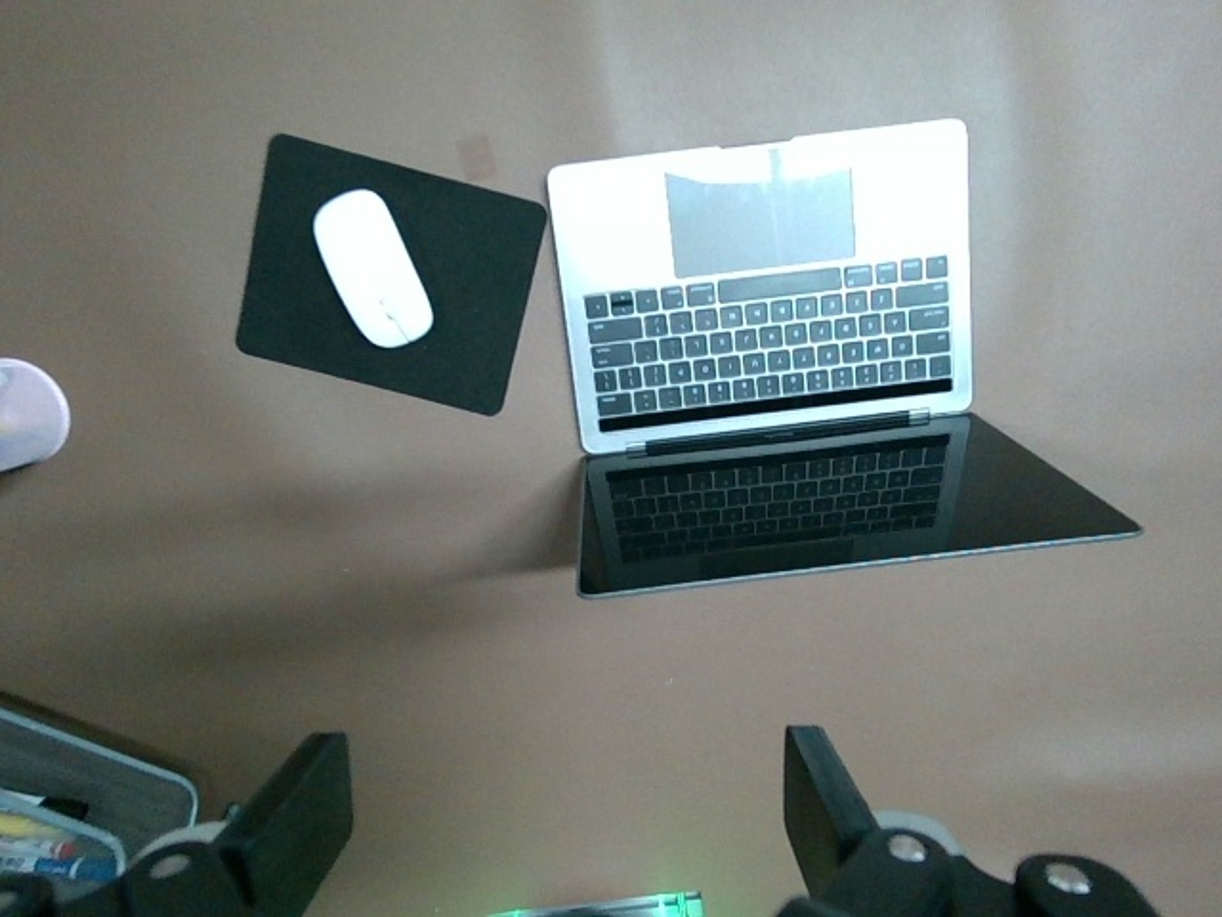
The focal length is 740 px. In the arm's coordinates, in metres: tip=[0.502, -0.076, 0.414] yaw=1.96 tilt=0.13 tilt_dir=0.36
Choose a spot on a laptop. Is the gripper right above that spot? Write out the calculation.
Laptop: at (766, 295)
Going straight down, the gripper lands at: (605, 429)
Gap right in the image ≈ 0.121 m
Gap up in the image ≈ 0.100 m
Image right, in the arm's axes = (cos(yaw), sin(yaw)) = (cos(1.96), sin(1.96)) = (-0.379, 0.925)
Image up, in the arm's axes = (-sin(yaw), cos(yaw)) = (-0.925, -0.379)
Move = gap right × image right + gap up × image up = 0.121 × (-0.379, 0.925) + 0.100 × (-0.925, -0.379) = (-0.138, 0.074) m
Target = tip + move = (0.502, -0.076) + (-0.138, 0.074) = (0.364, -0.002) m
Distance to move = √((-0.138)² + 0.074²) = 0.157 m
Lined up (within 0.02 m)? 0.157 ≥ 0.02, so no
